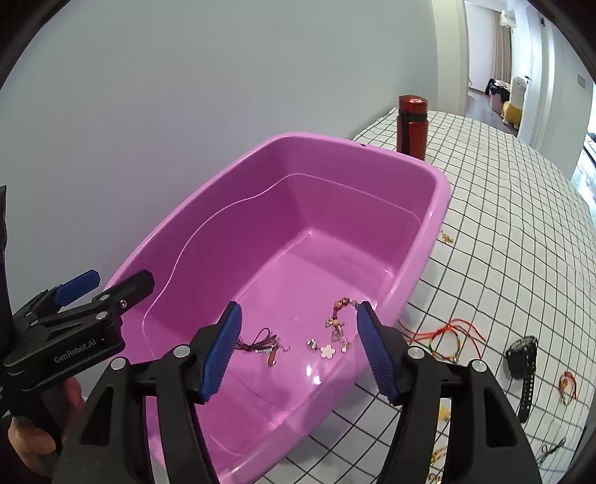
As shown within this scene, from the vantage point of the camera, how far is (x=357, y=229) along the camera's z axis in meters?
0.342

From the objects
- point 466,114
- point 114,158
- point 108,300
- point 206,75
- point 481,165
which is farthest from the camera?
point 466,114

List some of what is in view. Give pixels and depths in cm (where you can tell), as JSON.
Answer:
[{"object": "red bottle", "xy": [412, 126], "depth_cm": 37.6}, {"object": "small red bracelet", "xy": [568, 385]}, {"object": "pink plastic tub", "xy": [440, 208], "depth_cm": 16.4}, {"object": "dark tasselled cord", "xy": [261, 343]}, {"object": "beaded bracelet", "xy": [339, 305]}, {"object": "white flower charm", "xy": [327, 350], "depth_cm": 28.9}]

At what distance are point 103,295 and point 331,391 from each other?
0.464 ft

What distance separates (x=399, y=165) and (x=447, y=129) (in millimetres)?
640

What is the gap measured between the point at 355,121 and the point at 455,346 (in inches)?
25.27

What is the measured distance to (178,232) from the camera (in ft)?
0.819

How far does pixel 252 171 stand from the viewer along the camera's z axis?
0.294 metres

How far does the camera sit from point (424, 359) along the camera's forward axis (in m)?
0.068

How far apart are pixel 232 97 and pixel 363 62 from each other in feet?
1.561

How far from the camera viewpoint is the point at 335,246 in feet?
1.278

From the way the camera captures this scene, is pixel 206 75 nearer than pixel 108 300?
No

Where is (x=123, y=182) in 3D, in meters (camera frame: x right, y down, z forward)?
(-0.249, -0.103, 0.244)

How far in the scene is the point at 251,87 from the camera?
32.3 centimetres

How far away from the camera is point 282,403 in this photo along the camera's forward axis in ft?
0.848

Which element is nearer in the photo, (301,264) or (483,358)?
(483,358)

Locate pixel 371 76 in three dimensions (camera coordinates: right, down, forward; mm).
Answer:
(240, -583, 552)

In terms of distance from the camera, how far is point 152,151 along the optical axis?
259 millimetres
